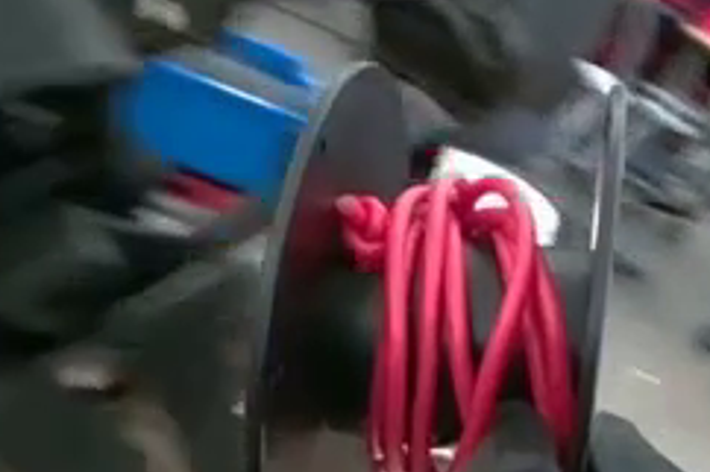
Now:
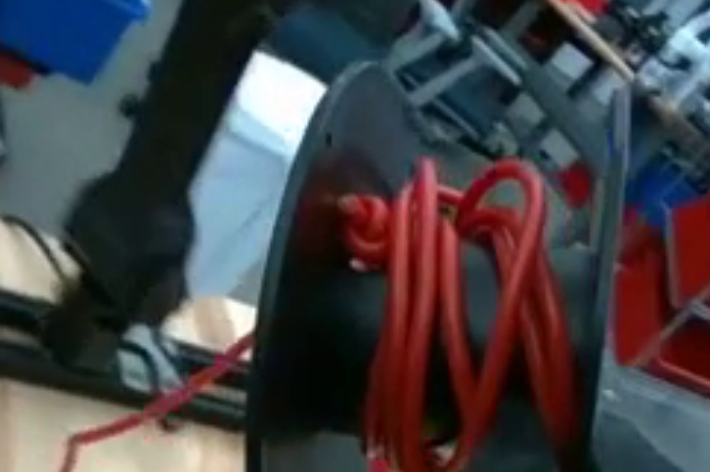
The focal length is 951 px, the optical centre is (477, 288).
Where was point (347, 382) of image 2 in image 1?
moved
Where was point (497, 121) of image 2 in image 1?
[668, 172]
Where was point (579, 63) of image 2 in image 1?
out of view
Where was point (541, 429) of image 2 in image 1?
on the gripper
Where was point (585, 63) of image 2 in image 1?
out of view
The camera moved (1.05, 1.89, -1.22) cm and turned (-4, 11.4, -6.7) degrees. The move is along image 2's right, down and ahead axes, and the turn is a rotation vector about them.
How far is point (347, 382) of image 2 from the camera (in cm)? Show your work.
In image 1: it moved, so can't triangulate
Depth ≈ 12.9 cm
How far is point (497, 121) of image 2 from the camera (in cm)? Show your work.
In image 1: (668, 172)
Lens distortion: small
With the camera's turn undone = (668, 172) rotated by (4, -11.4, 6.7) degrees = (493, 119)
Disparity in x = 493 - 497 = -4 px, too small to triangulate
Depth ≈ 401.5 cm
